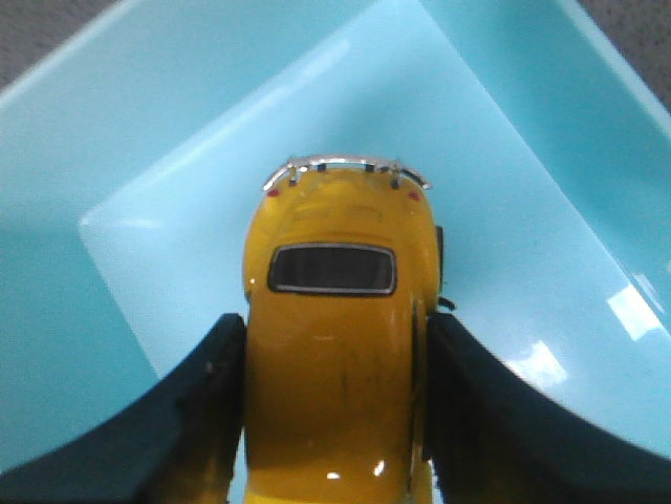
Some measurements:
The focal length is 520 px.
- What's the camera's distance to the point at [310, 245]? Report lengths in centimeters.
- It's 9.9 centimeters away.
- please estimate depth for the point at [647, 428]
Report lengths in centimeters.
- Somewhere near 22.2 centimeters.
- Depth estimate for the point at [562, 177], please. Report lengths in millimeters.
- 230 millimeters, roughly.
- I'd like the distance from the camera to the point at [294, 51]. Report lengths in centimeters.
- Close to 24.2 centimeters.
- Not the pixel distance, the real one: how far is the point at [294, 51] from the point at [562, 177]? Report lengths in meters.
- I get 0.134 meters.
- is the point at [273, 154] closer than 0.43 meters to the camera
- Yes
